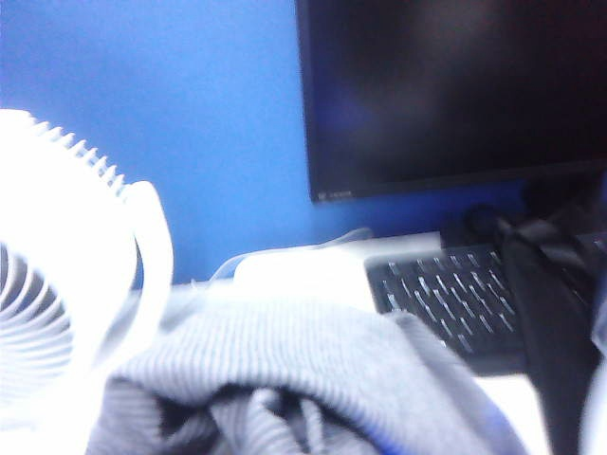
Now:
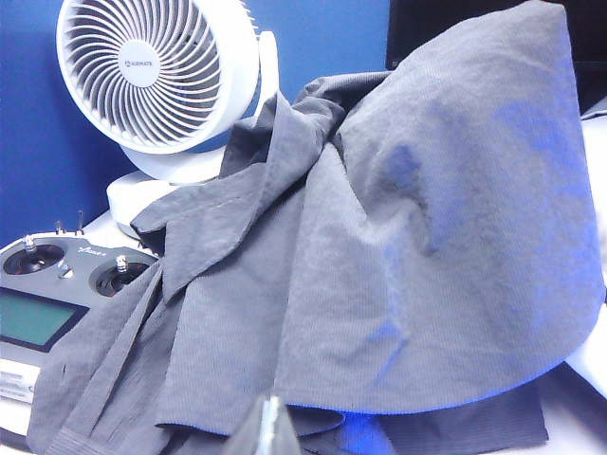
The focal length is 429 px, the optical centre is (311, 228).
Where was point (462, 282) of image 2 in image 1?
out of view
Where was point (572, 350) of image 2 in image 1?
out of view
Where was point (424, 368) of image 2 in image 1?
out of view
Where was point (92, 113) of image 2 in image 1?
out of view
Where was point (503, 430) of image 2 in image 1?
out of view
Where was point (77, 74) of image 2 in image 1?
out of view
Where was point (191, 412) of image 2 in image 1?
out of view
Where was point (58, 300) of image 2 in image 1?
out of view
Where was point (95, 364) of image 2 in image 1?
out of view
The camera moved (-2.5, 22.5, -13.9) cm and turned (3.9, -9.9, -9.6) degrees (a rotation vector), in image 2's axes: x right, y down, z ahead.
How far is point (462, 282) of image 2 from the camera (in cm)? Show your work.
Same point in image 1: out of view, so can't triangulate
Depth ≈ 22.6 cm
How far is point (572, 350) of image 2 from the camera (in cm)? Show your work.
Same point in image 1: out of view, so can't triangulate
Depth ≈ 20.8 cm
